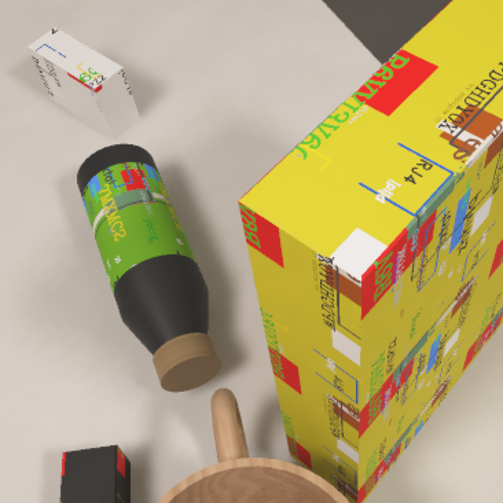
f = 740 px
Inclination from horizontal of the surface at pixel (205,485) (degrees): 86 degrees
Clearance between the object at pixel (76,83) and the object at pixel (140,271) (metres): 0.048m
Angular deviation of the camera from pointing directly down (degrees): 35 degrees
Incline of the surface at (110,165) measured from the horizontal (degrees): 3 degrees
